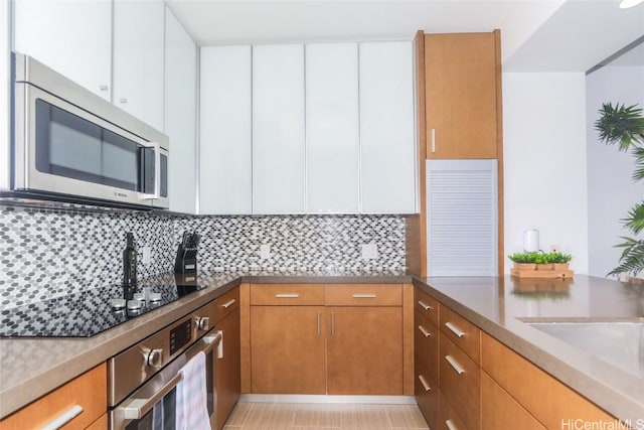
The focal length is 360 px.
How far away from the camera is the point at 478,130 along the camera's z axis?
238 centimetres

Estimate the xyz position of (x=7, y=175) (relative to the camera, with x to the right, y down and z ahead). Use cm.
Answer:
(-85, -11, 99)

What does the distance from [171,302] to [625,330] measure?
66.8 inches

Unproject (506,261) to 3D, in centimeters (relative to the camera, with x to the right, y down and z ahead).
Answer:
(127, 32, 251)

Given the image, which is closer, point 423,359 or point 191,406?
point 191,406

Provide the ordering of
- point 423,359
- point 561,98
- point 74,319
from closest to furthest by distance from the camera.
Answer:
point 74,319, point 423,359, point 561,98

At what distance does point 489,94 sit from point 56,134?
2355mm

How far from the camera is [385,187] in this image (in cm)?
252

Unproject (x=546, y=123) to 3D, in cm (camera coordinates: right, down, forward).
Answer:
(155, -63, 252)

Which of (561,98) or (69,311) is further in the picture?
(561,98)

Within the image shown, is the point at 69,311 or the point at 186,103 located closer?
the point at 69,311

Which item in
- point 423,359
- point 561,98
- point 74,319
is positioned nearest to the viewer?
point 74,319

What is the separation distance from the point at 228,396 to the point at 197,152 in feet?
5.25

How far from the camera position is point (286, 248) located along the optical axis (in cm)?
285

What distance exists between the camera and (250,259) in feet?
9.37

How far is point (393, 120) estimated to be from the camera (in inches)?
99.5

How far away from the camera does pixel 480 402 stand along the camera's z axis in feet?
4.30

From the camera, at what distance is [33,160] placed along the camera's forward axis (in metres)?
1.02

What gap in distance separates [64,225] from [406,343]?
6.64 feet

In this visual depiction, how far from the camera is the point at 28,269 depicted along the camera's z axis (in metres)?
1.48

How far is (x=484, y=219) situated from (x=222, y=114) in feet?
6.32

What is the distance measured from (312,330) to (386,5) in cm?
206

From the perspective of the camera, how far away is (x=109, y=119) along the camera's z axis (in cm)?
138
